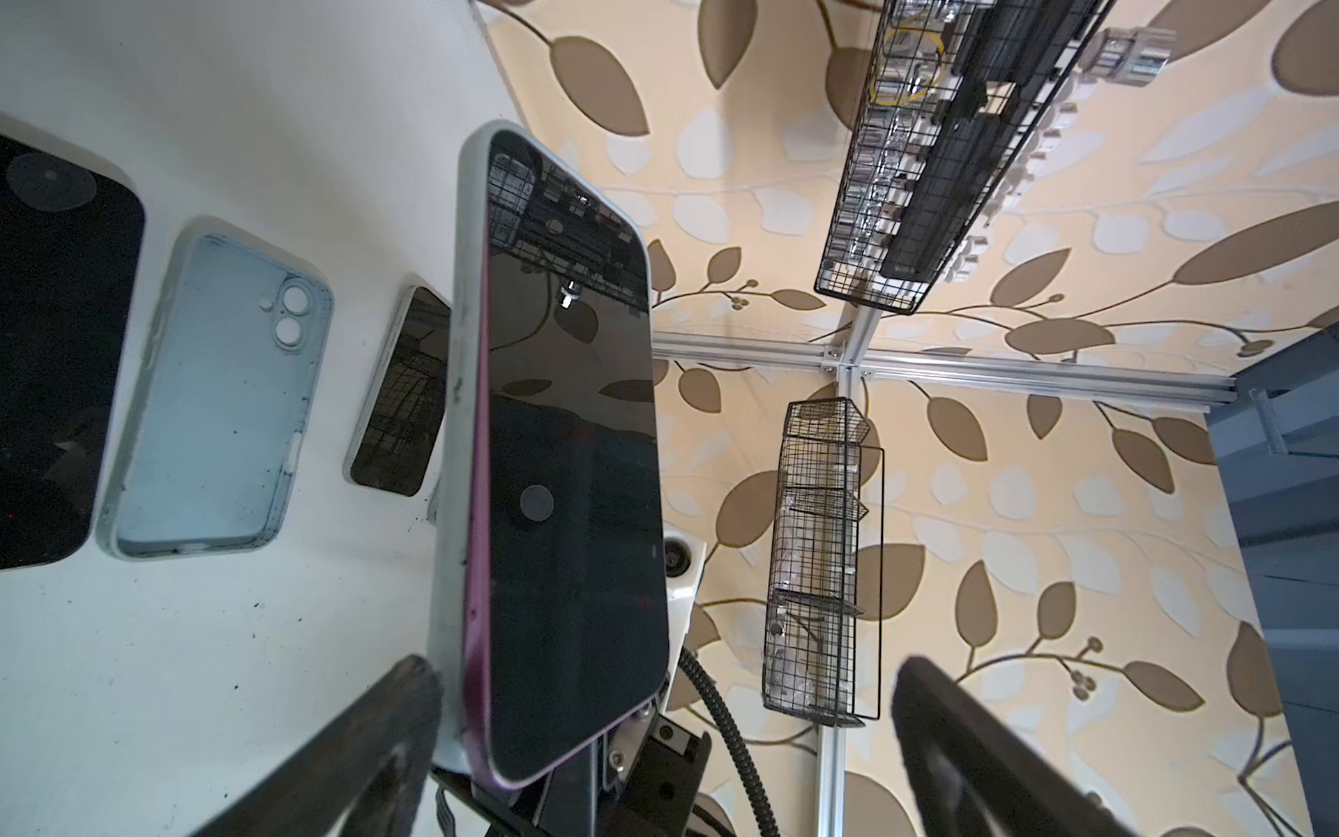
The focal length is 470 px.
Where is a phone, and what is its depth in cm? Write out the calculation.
Pixel: (551, 629)
Opposite edges: (540, 775), (578, 177)
Apparent size = √((578 − 540)² + (775 − 177)²) = 599 px
Physical size ≈ 14.6 cm
Depth = focal length × physical size ÷ apparent size = 470 × 14.6 ÷ 599 = 11.5 cm
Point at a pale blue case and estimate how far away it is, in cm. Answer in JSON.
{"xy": [206, 463], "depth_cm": 23.8}
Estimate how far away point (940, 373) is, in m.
0.77
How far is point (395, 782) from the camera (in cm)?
8.1
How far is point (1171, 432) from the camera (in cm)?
70.9
